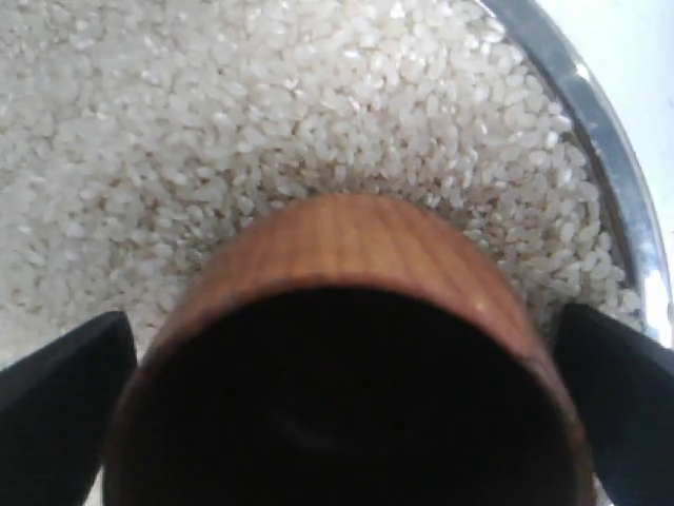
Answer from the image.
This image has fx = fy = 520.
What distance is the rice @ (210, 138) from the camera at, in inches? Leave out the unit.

4.9

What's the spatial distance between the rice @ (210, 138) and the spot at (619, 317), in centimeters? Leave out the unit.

10.1

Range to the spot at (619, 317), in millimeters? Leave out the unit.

114

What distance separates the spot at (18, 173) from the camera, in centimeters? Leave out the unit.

13.0

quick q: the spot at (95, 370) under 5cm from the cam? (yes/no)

no

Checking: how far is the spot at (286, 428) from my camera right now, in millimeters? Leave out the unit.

125

